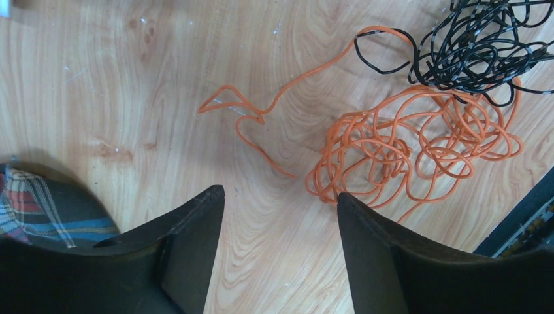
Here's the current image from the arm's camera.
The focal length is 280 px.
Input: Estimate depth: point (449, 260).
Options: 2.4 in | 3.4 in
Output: 2.4 in
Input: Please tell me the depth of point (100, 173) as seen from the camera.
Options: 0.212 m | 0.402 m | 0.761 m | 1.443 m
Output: 0.212 m
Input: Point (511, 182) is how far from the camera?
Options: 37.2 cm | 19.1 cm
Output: 19.1 cm
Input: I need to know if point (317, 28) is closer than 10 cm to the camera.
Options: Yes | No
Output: No
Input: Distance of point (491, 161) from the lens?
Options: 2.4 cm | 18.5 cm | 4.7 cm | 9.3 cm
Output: 18.5 cm
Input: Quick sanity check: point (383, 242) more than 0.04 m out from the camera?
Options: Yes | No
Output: Yes
